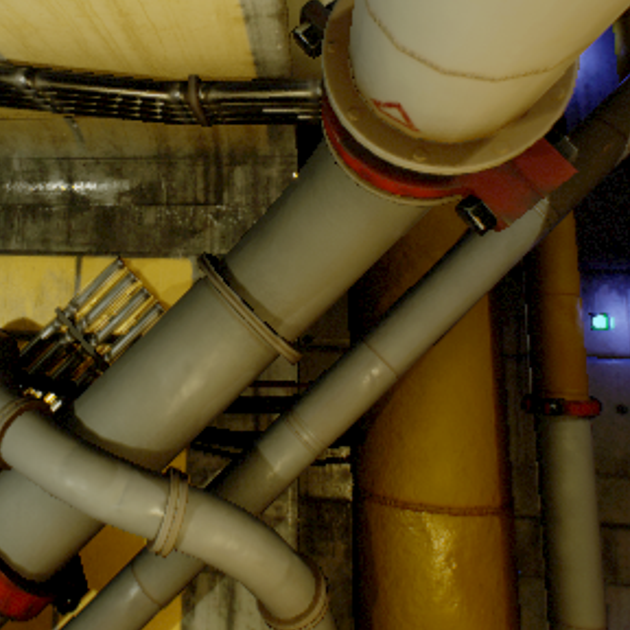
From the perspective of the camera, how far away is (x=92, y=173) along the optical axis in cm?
377

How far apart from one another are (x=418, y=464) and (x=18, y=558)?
1824 mm

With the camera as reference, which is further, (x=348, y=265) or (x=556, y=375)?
(x=556, y=375)

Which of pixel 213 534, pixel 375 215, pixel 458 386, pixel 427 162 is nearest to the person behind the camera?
pixel 427 162

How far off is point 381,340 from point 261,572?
3.62 feet

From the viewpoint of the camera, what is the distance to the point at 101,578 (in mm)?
3803

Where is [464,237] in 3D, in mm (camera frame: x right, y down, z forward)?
(683, -398, 3510)

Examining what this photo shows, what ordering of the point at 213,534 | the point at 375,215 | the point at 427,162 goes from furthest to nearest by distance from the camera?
the point at 213,534 > the point at 375,215 > the point at 427,162

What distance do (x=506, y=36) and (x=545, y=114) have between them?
0.74m

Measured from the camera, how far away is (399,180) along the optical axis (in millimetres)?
2126

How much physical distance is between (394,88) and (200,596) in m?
3.01

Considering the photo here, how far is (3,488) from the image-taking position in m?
3.12

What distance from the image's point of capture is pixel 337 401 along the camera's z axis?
11.2 ft

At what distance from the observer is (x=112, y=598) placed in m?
3.43

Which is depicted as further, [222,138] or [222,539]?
[222,138]

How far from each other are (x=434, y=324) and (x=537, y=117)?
5.43 ft

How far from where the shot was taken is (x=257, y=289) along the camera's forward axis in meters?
3.07

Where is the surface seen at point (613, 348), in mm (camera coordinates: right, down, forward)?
(1554, 118, 4282)

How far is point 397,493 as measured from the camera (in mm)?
3606

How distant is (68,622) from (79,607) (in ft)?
1.01

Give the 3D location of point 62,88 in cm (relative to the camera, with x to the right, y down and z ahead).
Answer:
(-104, -93, 266)

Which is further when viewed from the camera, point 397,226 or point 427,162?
point 397,226

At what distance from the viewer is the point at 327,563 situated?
4.26 m
